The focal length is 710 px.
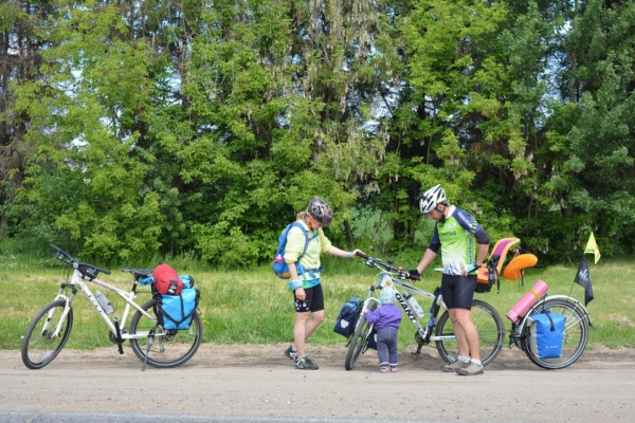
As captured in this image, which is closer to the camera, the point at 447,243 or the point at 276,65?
the point at 447,243

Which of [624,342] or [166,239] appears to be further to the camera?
[166,239]

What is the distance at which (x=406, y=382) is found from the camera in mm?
7363

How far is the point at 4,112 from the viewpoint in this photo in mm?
25047

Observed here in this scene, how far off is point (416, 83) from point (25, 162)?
42.6ft

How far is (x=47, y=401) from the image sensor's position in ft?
20.6

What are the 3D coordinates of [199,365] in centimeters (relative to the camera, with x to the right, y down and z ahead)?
(-144, 188, 862)

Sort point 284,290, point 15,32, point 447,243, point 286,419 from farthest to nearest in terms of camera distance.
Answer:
point 15,32
point 284,290
point 447,243
point 286,419

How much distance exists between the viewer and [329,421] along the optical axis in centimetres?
564

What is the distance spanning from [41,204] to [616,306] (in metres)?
16.5

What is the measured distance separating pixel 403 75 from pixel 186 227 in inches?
345

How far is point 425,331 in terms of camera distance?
8.54 metres

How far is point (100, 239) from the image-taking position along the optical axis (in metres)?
20.6

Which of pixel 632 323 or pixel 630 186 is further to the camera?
pixel 630 186

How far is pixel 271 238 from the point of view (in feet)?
73.4

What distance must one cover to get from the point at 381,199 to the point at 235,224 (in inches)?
208

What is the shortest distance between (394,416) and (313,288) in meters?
2.63

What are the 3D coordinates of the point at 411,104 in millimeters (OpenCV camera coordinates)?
(3070, -3521, 23109)

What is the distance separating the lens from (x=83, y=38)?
21.0m

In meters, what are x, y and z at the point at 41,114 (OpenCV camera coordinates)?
(-8.25, -2.90, 21.09)

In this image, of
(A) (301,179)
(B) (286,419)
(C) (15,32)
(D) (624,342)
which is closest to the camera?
(B) (286,419)

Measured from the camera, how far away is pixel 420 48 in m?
22.2

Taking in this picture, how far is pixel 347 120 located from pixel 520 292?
9.52 metres
